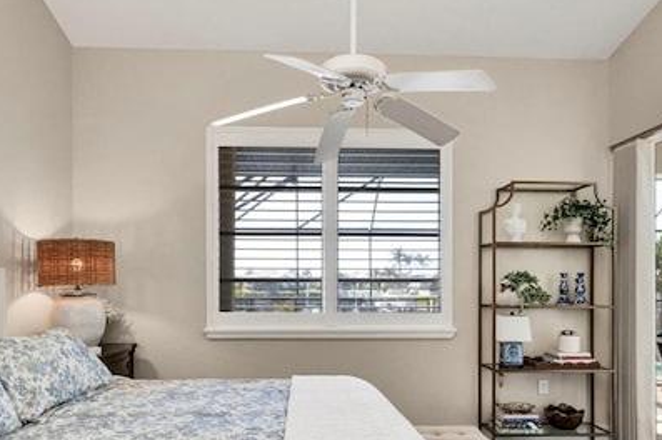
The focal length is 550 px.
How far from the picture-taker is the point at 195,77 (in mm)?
4022

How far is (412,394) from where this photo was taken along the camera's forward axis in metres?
3.92

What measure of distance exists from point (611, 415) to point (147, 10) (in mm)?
4289

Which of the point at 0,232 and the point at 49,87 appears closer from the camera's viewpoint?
the point at 0,232

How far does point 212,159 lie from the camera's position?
3.97 metres

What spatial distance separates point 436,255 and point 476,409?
1.16 metres

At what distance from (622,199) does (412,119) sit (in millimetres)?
2421

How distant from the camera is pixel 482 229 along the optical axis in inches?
158

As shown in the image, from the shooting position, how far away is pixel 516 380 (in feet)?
13.1

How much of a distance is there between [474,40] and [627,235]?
5.74 ft

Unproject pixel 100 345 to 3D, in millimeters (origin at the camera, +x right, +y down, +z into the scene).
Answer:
(-1549, 851, 3670)

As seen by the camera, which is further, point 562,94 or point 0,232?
point 562,94

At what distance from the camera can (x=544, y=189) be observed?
4.08 m

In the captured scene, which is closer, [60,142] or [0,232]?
[0,232]

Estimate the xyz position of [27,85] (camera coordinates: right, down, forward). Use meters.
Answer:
(-1.86, -0.82, 3.40)

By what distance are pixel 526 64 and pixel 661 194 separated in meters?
1.33

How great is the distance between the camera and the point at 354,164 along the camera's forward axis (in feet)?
13.3

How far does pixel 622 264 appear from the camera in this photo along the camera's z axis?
12.6 feet

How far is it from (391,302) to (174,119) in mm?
2065

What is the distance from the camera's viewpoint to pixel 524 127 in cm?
410

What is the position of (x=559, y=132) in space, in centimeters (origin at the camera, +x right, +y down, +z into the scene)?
(172, -65, 411)
